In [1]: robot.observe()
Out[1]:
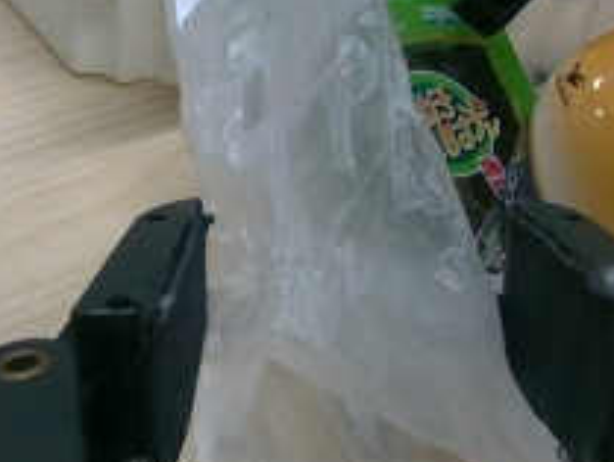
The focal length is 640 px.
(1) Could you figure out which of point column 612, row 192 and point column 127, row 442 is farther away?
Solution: point column 612, row 192
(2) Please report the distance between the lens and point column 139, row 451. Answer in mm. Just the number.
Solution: 75
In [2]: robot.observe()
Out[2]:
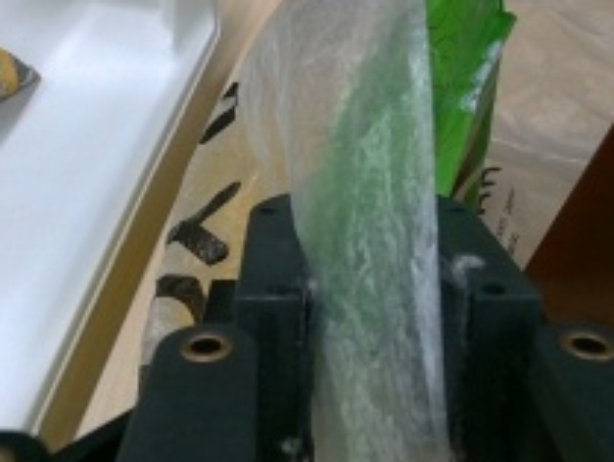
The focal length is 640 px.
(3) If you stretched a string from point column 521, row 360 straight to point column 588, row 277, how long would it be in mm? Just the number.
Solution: 167
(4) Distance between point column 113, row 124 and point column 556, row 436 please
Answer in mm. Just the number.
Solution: 278
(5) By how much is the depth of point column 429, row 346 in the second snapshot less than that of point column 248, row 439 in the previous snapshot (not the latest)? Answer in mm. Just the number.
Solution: 112
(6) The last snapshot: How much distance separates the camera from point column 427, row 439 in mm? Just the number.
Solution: 73
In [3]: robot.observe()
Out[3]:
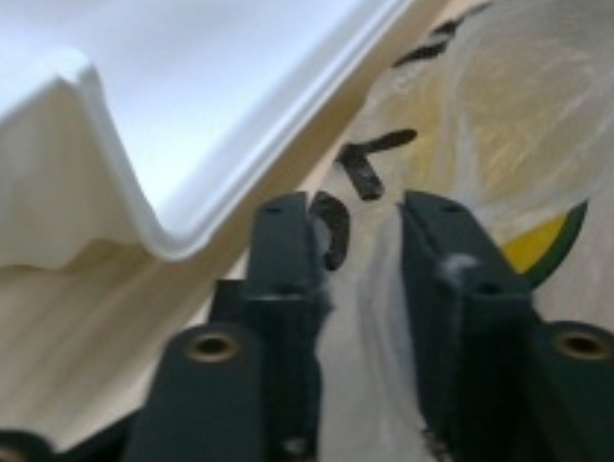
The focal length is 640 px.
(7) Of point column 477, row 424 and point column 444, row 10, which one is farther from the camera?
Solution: point column 444, row 10
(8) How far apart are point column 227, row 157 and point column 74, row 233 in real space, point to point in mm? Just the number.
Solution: 56
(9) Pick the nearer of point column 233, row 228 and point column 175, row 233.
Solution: point column 175, row 233
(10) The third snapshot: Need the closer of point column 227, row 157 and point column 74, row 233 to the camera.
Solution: point column 74, row 233
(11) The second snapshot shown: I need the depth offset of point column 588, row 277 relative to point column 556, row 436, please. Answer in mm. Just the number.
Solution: 162
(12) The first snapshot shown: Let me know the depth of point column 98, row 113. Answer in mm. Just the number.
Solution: 273
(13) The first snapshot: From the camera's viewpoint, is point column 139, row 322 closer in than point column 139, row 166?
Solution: yes
